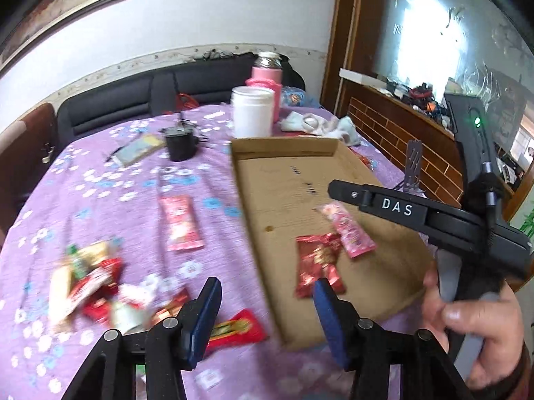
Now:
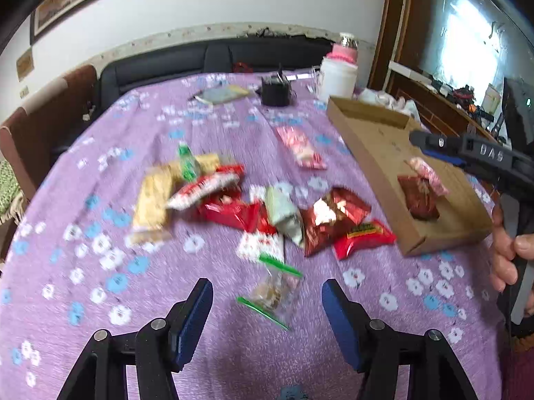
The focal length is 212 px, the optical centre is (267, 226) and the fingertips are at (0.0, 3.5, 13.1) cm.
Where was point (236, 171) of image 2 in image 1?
[113, 266]
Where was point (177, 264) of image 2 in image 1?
[78, 353]
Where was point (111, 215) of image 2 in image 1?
[41, 302]
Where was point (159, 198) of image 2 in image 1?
[60, 295]
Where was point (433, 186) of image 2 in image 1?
[348, 242]
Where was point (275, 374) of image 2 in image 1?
out of view
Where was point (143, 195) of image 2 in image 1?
[52, 290]
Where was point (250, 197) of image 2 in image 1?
[120, 297]
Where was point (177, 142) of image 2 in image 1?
[84, 223]
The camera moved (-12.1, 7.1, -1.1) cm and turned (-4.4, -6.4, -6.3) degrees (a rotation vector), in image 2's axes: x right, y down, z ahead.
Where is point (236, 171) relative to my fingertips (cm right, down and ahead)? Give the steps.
Same point in image 1: (113, 266)
Lens distortion: too large to triangulate
Depth by eye ~ 22.0 cm
Right of the camera = (x - centre x) * depth / focal length = (236 - 267) * 22.0 / 212 = -3.2 cm
Down from the camera = (y - centre y) * depth / focal length = (171 - 226) * 22.0 / 212 = -5.7 cm
Offset = (right, down, depth) - fingertips = (-3.2, -5.7, 22.0) - (0.0, 3.5, 13.1) = (-3.2, -9.2, 8.9) cm
Would closing now pinch that exact spot? no
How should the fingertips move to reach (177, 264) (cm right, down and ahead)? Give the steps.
Same point in image 1: (78, 353)
Lens distortion: too large to triangulate
Depth by eye ~ 16.5 cm
Right of the camera ~ -7.5 cm
Down from the camera ~ 3.2 cm
Offset = (right, down, depth) - fingertips = (-7.5, 3.2, 16.5) - (0.0, 3.5, 13.1) = (-7.5, -0.3, 3.4) cm
Would closing now pinch that exact spot? no
